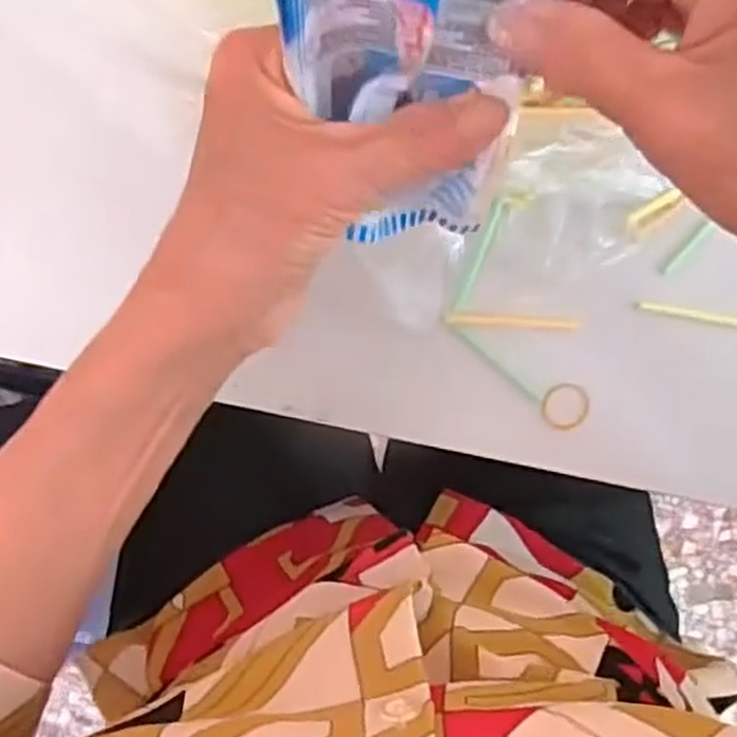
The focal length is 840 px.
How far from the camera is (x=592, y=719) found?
0.801ft

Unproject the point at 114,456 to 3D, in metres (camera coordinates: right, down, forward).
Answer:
(-0.084, 0.029, 0.276)

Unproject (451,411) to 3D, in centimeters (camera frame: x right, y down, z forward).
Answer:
(3.8, 2.0, 38.5)

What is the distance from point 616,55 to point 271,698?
0.220m

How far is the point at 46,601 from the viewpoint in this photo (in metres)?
0.282

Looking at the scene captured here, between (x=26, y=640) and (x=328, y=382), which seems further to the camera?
(x=328, y=382)

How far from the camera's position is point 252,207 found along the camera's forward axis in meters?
0.253

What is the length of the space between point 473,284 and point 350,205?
13.2 cm

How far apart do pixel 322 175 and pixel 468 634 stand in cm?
18.0

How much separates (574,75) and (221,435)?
360 millimetres

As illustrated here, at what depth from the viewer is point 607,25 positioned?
23.3 cm

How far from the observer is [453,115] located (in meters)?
0.257

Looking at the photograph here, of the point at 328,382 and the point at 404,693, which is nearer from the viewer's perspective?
the point at 404,693

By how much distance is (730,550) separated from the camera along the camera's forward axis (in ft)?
3.416

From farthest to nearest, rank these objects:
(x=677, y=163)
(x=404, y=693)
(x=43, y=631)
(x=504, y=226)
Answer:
(x=504, y=226), (x=43, y=631), (x=404, y=693), (x=677, y=163)

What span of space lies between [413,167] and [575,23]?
2.29 inches

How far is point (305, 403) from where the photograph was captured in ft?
1.268

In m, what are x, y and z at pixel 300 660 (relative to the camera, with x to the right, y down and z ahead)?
(-0.024, 0.101, 0.284)

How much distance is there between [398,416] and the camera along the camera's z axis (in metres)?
0.385

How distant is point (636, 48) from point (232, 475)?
38.2 centimetres

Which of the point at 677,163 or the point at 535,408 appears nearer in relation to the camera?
the point at 677,163

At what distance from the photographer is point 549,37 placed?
23.9 centimetres

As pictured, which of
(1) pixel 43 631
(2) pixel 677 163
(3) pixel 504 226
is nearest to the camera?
(2) pixel 677 163
